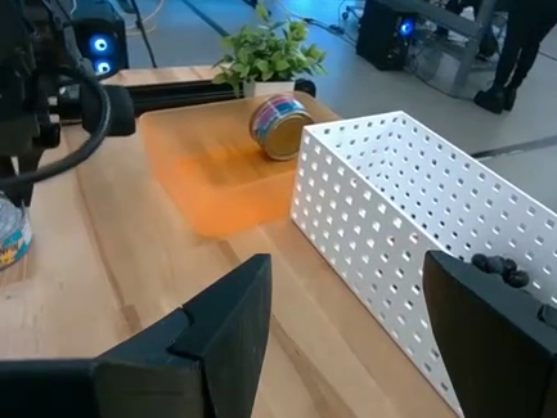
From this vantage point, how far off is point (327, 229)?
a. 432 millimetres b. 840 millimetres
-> a
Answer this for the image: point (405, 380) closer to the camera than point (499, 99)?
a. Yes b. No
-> a
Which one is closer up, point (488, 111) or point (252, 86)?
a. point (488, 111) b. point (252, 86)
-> b
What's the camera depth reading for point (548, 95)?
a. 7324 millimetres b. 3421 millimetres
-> b
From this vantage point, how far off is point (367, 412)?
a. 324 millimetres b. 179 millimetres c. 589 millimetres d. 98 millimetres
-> a
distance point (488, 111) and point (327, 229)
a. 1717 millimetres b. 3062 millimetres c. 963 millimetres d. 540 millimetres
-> b
